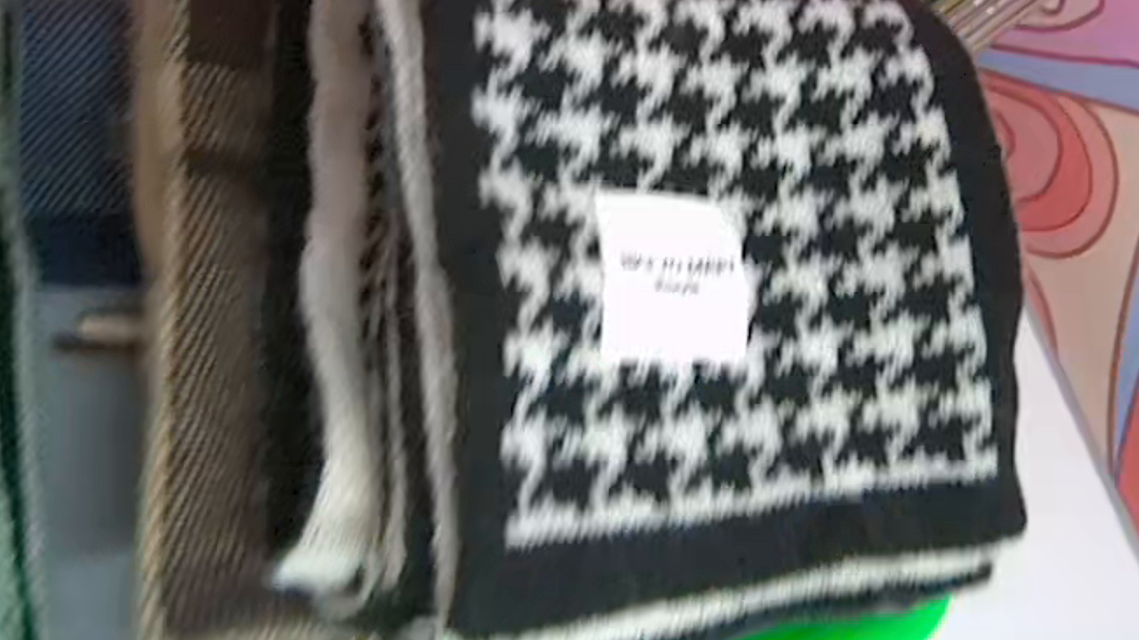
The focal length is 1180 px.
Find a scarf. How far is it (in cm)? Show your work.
Pixel: (676, 242)
Opposite edges: (268, 312), (1018, 301)
Span in the image = sqrt((1018 - 268)**2 + (312 - 301)**2) = 750 px
Real span ~ 21.3 cm
Depth = focal length * real span / span in the image = 1180 * 21.3 / 750 = 33.5 cm
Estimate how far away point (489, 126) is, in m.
0.28
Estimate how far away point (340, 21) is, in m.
0.30
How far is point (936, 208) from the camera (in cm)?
35.2
